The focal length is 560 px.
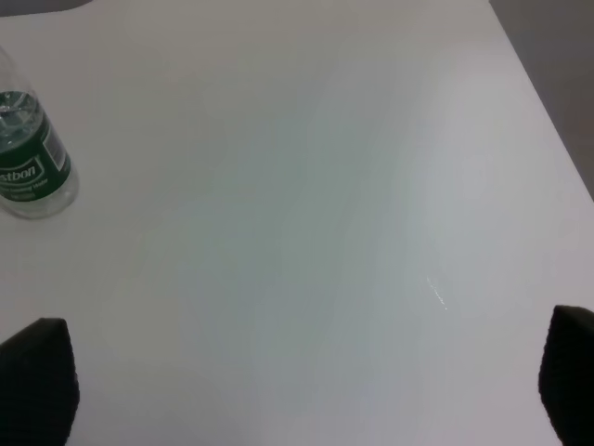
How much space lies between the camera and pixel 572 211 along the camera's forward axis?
0.435 meters

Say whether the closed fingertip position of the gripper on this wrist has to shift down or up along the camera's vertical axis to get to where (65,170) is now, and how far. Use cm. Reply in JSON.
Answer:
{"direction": "up", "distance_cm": 7.0}

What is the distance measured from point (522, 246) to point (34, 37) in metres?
0.485

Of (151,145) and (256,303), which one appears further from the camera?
(151,145)

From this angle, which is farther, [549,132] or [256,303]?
[549,132]

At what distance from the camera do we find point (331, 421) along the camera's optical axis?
0.339 meters

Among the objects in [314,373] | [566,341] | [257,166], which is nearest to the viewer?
[566,341]

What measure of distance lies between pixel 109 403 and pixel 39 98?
0.947 ft

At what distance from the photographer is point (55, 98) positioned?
49.8 centimetres

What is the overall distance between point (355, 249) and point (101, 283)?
18.2 centimetres

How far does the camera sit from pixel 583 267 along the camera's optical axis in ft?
1.328

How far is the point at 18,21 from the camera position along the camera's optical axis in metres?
0.565

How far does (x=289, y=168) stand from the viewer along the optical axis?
45.8cm

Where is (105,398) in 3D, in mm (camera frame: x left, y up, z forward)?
(116, -105, 346)

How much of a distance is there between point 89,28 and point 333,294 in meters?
0.377

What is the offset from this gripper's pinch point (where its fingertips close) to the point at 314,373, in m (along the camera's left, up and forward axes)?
(-0.008, -0.063, 0.237)

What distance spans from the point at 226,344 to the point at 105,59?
316 mm

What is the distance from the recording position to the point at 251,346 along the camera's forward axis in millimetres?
367

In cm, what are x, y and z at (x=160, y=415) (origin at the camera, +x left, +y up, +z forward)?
(8.1, -11.4, 34.0)

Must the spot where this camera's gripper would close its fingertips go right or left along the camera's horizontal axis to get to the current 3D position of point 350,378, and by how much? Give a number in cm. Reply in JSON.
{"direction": "right", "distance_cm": 3.0}

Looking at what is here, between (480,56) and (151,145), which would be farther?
(480,56)

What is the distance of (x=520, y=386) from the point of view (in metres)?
0.352

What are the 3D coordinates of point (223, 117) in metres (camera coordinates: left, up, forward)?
(0.063, 0.096, 0.491)

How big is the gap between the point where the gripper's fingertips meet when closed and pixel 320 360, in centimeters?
24.8

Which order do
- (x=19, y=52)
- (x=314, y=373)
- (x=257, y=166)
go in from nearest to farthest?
(x=314, y=373)
(x=257, y=166)
(x=19, y=52)

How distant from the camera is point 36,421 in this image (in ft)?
0.337

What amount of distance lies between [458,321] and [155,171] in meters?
0.259
